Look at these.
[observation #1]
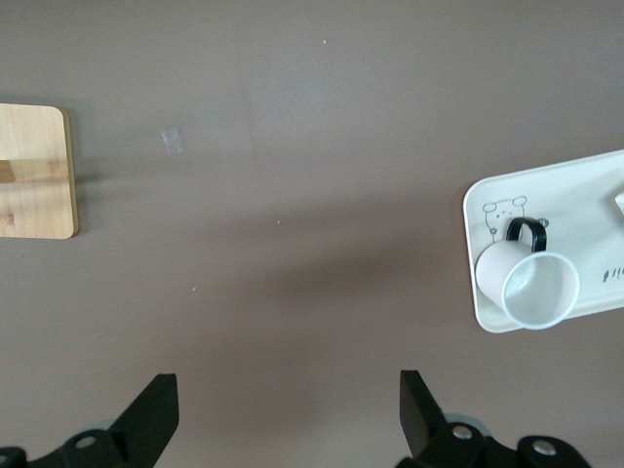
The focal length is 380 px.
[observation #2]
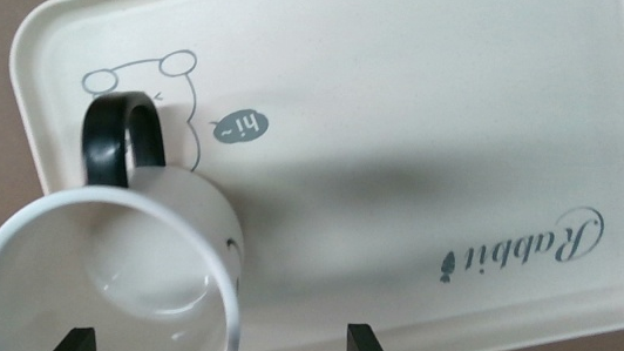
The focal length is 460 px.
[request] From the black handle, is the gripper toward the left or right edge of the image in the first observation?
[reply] left
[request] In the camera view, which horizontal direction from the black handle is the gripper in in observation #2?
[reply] right
